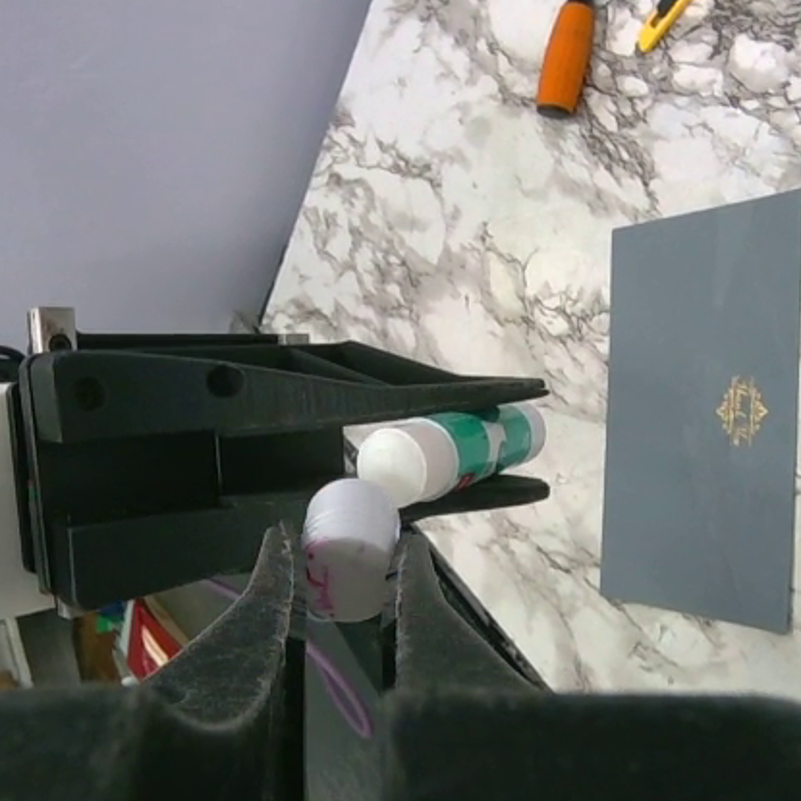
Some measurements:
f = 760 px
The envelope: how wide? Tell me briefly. Approximately 10.7 cm.
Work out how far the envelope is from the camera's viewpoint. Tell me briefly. Around 40.8 cm.
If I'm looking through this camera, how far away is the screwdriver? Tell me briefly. 46.0 cm or so.
